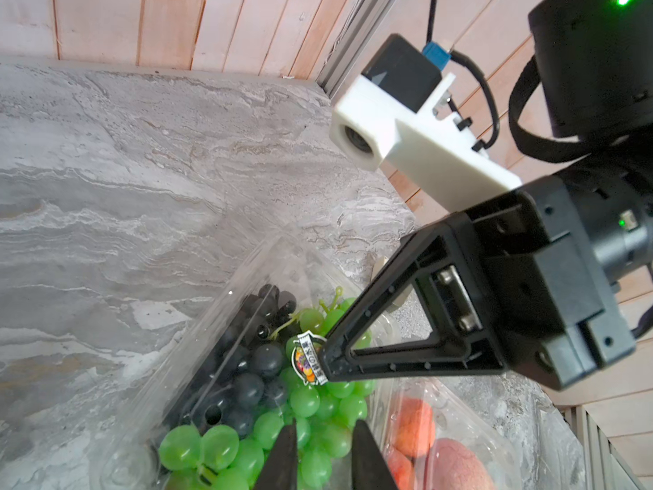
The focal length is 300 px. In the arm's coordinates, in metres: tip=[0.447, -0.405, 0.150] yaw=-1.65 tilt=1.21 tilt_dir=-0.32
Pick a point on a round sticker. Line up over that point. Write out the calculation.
Round sticker: at (305, 363)
Going straight down, the gripper lands at: (236, 463)
Offset right in the picture ≈ 0.013 m
Offset up in the picture ≈ 0.036 m
Picture right, in the arm's axes = (cos(yaw), sin(yaw)) = (cos(-1.65), sin(-1.65)) = (-0.079, -0.997)
Picture up, in the arm's axes = (-sin(yaw), cos(yaw)) = (0.997, -0.079)
Move = offset right * picture right + offset up * picture up = 0.013 * (-0.079, -0.997) + 0.036 * (0.997, -0.079) = (0.035, -0.016) m
Target = tip + move = (0.447, -0.405) + (0.035, -0.016) = (0.482, -0.421) m
Length of the move = sqrt(0.035^2 + (-0.016)^2) = 0.038 m
Lined up before moving (within 0.02 m)? 0.038 >= 0.02, so no
